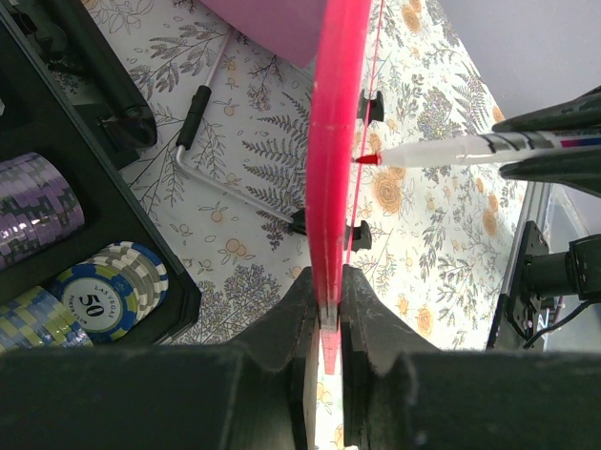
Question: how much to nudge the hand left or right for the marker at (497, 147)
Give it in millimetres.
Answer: 55 millimetres to the right

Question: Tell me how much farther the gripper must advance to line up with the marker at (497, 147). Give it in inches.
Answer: 1.1 inches

